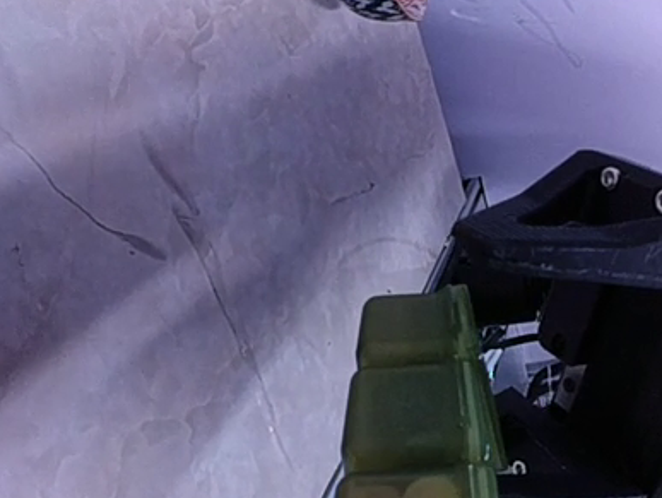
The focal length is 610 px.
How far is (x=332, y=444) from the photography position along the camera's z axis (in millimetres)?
295

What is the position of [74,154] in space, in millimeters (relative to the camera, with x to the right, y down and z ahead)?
(-82, -30, 180)

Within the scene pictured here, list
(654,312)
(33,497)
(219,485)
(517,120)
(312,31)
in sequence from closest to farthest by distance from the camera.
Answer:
(33,497)
(654,312)
(219,485)
(312,31)
(517,120)

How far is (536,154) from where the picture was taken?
66.8 cm

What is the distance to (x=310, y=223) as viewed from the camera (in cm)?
31.5

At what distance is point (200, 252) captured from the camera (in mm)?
232

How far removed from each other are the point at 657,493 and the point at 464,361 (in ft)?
0.376

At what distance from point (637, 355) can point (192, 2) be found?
0.225 m

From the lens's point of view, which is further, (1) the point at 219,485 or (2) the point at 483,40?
(2) the point at 483,40

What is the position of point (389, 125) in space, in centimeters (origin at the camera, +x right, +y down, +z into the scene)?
(4.3, -9.3, 44.9)

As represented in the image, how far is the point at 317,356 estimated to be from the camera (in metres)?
0.298

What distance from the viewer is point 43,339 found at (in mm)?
159

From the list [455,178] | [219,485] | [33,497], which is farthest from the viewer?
[455,178]

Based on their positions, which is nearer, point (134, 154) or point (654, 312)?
point (654, 312)

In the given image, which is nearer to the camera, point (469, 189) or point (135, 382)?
point (135, 382)

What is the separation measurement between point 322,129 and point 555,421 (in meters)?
0.213

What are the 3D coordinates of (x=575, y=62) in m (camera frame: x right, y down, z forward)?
(0.265, -0.209, 0.608)

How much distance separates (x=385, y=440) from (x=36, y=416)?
11.1 cm

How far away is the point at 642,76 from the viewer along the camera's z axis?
0.588 m

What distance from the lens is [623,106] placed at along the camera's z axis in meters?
0.611

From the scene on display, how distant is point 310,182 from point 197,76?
3.83 inches

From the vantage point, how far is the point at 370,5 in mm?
341

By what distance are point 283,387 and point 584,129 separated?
20.53 inches
